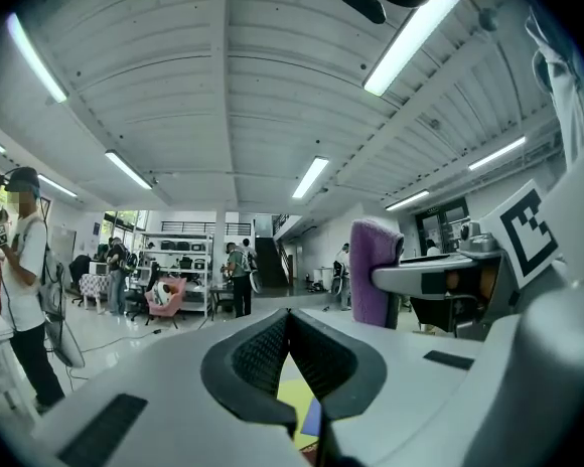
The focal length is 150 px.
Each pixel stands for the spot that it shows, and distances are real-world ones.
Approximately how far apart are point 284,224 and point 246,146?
131.09 inches

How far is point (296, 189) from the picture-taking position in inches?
123.08

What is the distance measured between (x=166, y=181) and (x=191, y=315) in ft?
10.807

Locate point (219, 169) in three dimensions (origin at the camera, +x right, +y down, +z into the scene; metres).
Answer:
(-1.519, -1.347, 2.848)

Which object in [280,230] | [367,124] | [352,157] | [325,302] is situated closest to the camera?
[367,124]

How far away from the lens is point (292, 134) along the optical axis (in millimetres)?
2202

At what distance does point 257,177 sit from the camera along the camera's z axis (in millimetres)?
3147

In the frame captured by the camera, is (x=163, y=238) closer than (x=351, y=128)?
No

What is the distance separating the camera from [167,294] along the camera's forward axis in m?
2.367

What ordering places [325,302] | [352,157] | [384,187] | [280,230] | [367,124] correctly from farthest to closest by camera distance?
[280,230]
[325,302]
[384,187]
[352,157]
[367,124]

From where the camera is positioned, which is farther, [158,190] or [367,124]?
[158,190]

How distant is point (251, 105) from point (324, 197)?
3.023 meters

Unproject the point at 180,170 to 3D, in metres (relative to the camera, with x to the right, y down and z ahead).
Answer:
(-2.350, -1.350, 2.641)

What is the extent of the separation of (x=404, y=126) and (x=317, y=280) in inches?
197.69

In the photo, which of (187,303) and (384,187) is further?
(384,187)

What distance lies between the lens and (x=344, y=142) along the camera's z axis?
2375mm

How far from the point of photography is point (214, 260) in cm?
387.1

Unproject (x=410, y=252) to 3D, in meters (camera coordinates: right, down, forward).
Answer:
(4.358, 0.675, 4.787)

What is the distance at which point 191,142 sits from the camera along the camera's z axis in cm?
203.7

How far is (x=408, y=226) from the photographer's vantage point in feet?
16.374

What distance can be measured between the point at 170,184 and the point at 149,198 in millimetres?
996

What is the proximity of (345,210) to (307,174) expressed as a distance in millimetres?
2926

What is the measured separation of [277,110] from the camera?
1.754 metres
